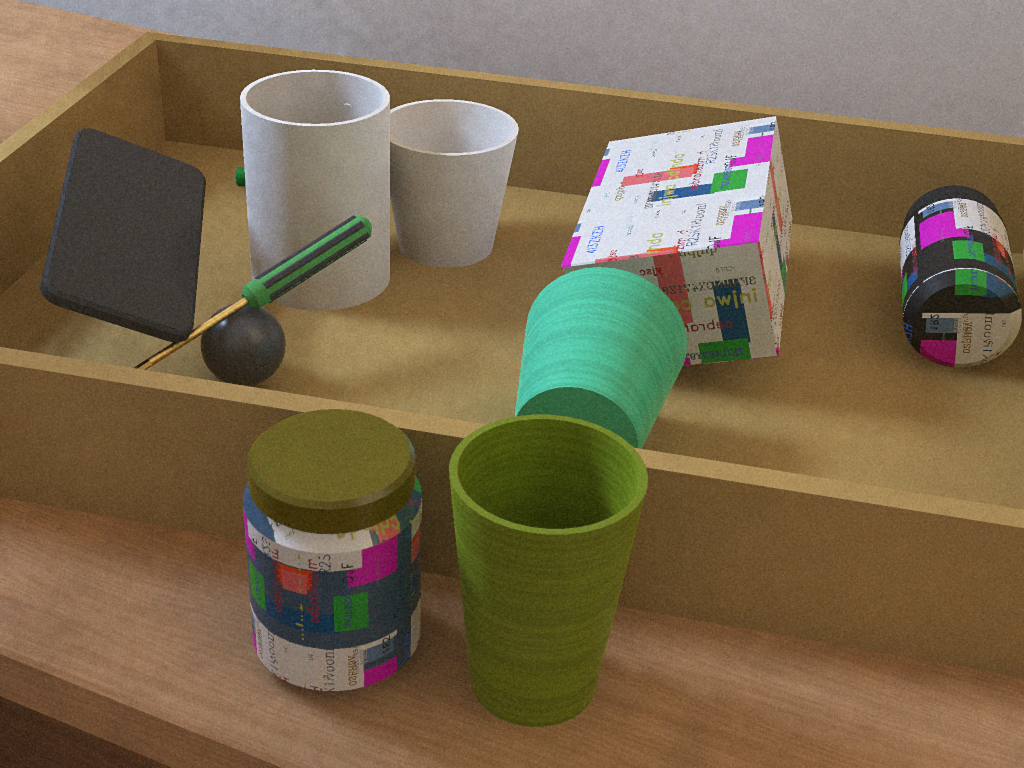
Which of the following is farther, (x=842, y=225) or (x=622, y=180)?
(x=842, y=225)

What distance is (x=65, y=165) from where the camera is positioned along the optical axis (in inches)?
33.02

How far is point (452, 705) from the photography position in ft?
1.799

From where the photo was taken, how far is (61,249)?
67.4 centimetres

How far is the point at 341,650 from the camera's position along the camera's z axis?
1.747ft

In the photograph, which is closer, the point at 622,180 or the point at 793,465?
the point at 793,465

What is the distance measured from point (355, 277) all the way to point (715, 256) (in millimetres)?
210

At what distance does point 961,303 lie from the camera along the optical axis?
29.23 inches

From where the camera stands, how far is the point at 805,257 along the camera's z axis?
2.857ft

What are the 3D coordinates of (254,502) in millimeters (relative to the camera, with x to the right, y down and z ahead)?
(-95, 44, 516)

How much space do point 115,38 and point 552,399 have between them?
2.268 ft

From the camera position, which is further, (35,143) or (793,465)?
(35,143)

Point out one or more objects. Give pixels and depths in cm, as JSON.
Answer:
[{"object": "cup", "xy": [542, 574], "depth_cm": 48.7}]

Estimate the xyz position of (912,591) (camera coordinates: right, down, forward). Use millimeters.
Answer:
(161, 83, 564)

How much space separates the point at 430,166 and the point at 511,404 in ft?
0.519

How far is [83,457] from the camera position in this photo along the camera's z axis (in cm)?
61.9

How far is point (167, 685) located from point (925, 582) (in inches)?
11.91

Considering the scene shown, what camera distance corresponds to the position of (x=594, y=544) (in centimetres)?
48.3
